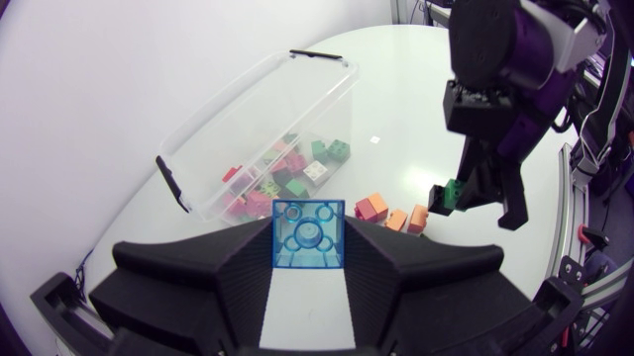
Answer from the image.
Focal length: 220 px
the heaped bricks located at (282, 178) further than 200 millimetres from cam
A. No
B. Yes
B
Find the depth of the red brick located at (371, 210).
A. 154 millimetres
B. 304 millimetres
B
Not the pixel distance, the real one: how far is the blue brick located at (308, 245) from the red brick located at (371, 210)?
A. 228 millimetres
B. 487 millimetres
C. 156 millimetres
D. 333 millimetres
A
